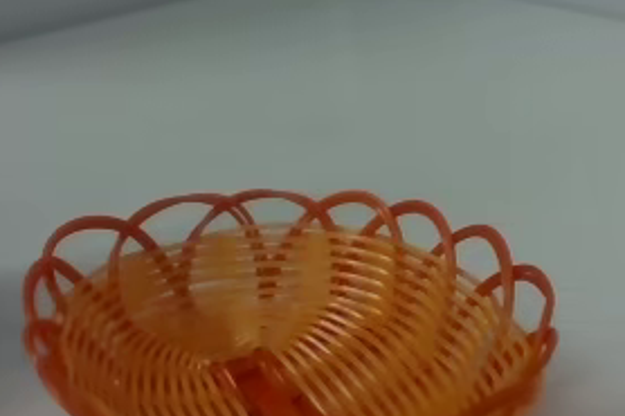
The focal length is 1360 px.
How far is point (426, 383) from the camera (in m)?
0.361
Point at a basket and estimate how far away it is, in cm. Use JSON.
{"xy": [306, 378], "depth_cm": 38.3}
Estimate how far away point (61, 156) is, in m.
0.631
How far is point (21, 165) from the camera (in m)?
0.624
